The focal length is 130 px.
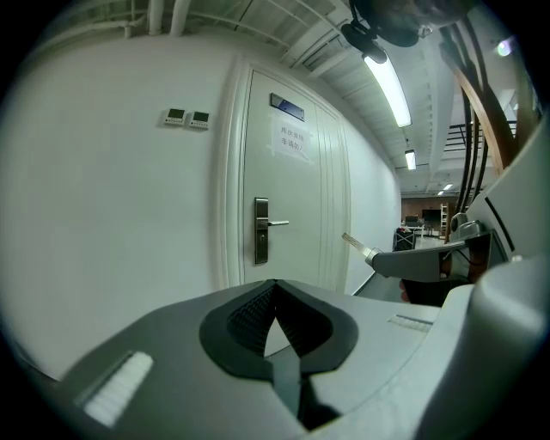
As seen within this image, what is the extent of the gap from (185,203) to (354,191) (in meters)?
1.43

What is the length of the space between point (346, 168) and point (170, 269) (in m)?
1.45

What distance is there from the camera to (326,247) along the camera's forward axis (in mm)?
947

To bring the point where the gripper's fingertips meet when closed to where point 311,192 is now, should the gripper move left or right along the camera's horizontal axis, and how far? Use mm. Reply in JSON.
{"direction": "right", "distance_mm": 235}

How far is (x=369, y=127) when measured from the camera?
1706mm

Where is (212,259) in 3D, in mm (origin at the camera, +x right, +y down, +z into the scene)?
(-264, 179, 505)

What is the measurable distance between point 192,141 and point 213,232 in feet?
1.30

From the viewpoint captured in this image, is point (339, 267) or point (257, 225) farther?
point (339, 267)

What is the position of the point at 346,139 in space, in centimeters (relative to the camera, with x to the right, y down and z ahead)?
(76.8, -83.9, 116.0)

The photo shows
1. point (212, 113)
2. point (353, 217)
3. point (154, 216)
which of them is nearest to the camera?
point (154, 216)

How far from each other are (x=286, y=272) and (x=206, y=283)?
44.0 cm

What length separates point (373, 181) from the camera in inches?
64.01

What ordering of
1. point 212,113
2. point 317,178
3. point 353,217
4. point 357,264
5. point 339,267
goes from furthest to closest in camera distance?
point 357,264
point 353,217
point 339,267
point 317,178
point 212,113

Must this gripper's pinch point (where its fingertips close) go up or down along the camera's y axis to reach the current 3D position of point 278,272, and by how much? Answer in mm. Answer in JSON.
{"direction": "down", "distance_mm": 256}

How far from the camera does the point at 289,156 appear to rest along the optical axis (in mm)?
726

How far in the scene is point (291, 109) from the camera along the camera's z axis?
0.73m

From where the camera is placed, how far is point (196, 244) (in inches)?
18.50

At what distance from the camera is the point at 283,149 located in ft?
2.30

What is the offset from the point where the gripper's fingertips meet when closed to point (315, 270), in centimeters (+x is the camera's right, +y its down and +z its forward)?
(29.0, 33.0, 77.4)

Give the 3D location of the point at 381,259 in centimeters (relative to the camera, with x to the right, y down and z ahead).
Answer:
(12.6, 5.0, 12.4)

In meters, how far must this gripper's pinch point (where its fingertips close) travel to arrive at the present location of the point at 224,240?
0.47

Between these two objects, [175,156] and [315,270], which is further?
[315,270]

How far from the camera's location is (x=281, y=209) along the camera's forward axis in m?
0.70

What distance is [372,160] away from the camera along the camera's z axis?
5.422ft

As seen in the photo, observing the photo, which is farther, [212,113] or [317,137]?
[317,137]

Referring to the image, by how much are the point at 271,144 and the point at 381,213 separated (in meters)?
2.24

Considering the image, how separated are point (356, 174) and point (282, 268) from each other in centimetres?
126.9
